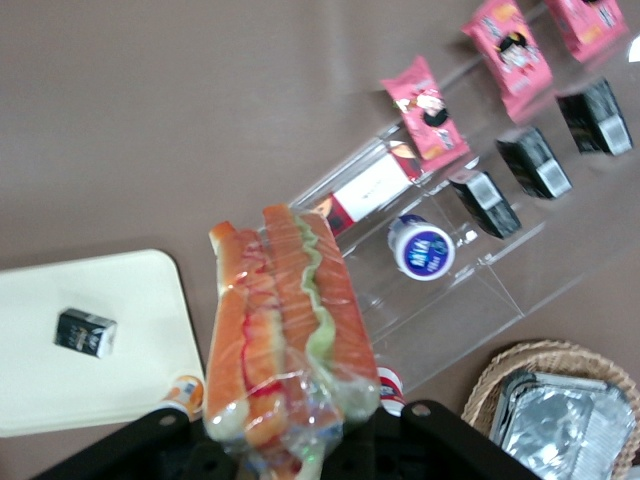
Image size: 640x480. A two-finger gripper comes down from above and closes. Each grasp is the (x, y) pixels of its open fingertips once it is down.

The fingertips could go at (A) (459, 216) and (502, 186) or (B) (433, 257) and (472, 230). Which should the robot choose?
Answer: A

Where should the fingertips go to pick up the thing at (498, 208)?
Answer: [[460, 215], [501, 187]]

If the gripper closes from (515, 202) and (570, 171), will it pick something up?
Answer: Yes

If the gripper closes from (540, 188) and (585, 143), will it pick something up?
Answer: No

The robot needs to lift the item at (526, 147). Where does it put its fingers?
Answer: [[495, 167], [566, 163]]

